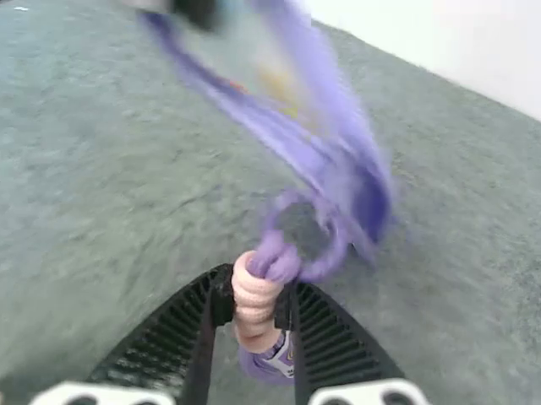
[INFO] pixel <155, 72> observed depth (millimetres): 413
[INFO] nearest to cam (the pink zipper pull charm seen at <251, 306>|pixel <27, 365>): pink zipper pull charm seen at <251, 306>
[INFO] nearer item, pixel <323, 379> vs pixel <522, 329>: pixel <323, 379>
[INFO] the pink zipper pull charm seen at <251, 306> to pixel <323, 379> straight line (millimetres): 35
